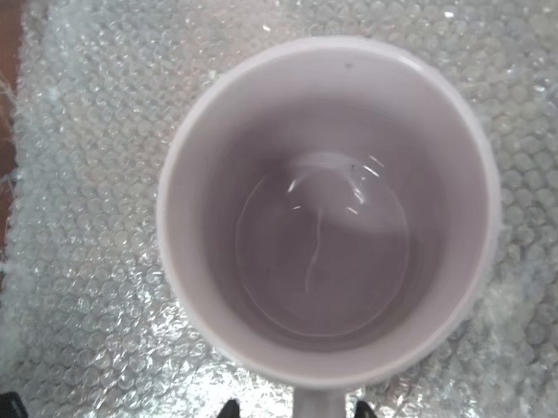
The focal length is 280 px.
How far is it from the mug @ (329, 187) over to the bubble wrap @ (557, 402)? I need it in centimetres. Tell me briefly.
Close to 15.2 centimeters.
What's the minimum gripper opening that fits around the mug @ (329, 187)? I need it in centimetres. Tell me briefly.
Something like 8.6 centimeters.
